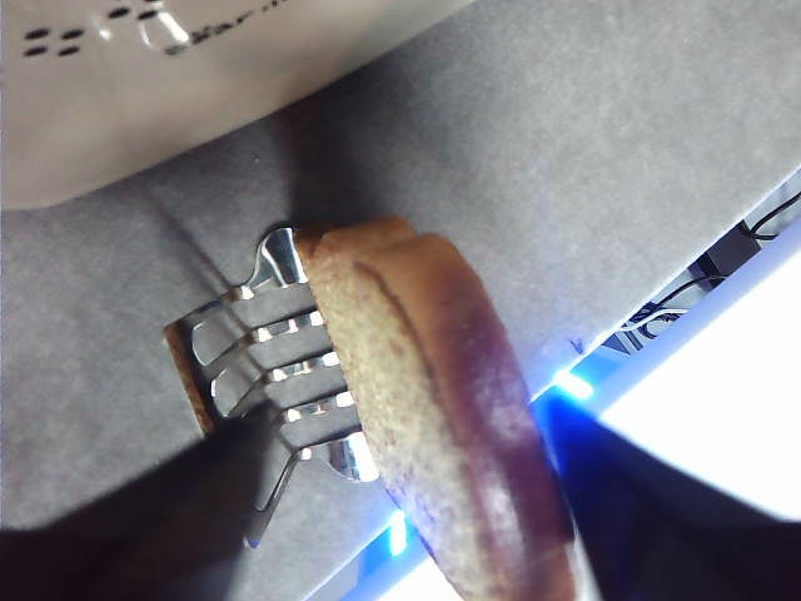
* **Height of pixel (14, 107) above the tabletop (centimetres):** 9.3
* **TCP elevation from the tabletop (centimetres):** 11.5
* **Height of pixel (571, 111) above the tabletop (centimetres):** 0.0
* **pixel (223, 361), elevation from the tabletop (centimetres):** 0.0
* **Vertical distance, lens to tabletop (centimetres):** 24.0
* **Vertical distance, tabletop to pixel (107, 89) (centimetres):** 8.5
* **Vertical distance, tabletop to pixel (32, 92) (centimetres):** 9.5
